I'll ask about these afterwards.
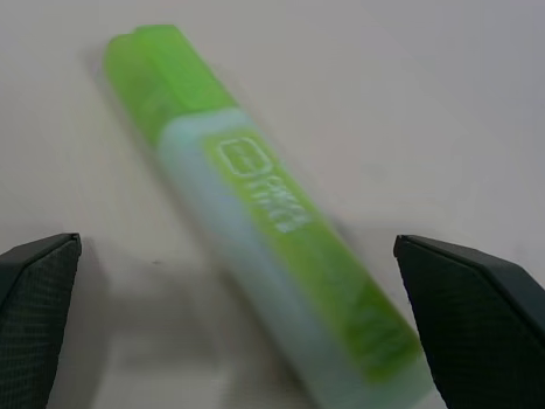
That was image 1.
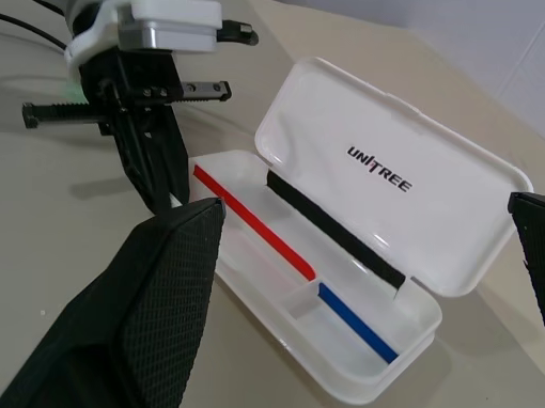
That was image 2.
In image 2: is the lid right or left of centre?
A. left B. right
B
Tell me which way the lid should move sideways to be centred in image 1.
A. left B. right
B
